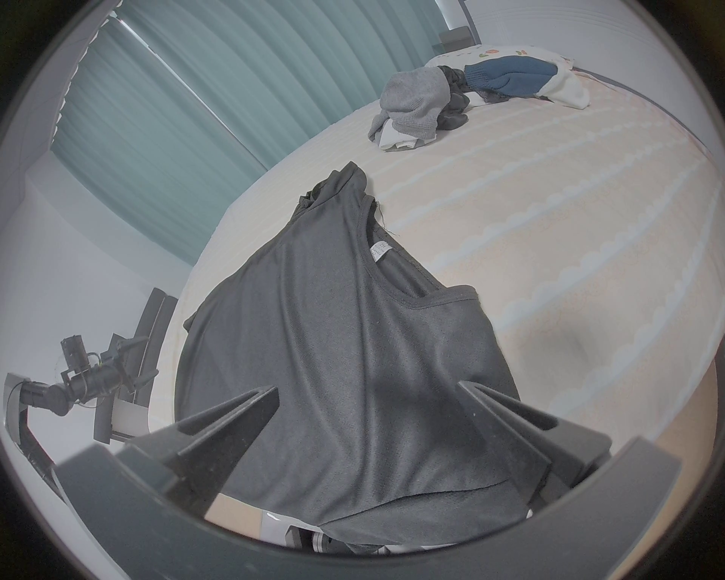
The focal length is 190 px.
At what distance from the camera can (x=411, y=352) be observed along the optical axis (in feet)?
0.487

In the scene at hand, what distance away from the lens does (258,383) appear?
21.1cm

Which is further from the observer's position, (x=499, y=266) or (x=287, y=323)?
(x=287, y=323)

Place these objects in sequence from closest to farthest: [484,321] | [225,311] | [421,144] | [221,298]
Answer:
[484,321] < [421,144] < [225,311] < [221,298]

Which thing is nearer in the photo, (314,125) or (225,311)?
(225,311)

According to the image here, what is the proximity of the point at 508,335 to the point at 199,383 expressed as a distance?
0.475 m

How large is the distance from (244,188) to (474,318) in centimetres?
189.9

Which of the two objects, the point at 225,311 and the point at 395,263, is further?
the point at 225,311

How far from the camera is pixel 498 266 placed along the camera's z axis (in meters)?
0.149

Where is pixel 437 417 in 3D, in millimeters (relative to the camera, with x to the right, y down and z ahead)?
(52, 87, 114)

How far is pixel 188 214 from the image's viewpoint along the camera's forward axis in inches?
56.68

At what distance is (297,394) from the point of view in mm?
180

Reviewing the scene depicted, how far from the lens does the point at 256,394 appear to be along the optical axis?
0.246ft

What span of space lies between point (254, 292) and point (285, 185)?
18.43 inches

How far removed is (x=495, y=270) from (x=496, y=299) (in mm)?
27

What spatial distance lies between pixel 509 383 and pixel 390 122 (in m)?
0.461

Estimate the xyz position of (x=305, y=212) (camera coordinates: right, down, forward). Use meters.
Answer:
(-0.109, -0.150, 0.352)

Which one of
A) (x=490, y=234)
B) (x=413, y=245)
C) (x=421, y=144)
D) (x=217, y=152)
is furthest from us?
(x=217, y=152)

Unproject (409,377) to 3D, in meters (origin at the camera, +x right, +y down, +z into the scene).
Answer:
(0.037, 0.066, 0.139)

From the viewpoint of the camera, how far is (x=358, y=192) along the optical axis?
26.9cm

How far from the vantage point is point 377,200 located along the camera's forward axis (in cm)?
27.7

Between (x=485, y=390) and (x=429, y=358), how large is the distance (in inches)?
2.49

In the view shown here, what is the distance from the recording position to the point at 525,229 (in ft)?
0.487
